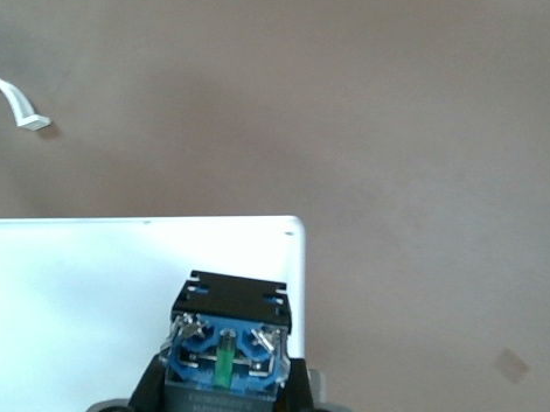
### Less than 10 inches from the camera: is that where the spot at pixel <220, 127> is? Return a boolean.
false

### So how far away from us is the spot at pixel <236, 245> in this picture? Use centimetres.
The camera is separated from the spot at pixel <236, 245> by 28.4 centimetres.

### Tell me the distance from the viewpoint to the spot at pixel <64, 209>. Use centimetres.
In camera coordinates, the spot at pixel <64, 209> has a depth of 51.8 centimetres.

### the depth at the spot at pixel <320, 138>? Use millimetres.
The spot at pixel <320, 138> sits 497 millimetres from the camera.

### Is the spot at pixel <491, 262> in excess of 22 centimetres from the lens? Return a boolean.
true

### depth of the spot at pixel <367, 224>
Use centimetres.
The camera is separated from the spot at pixel <367, 224> by 48.3 centimetres.

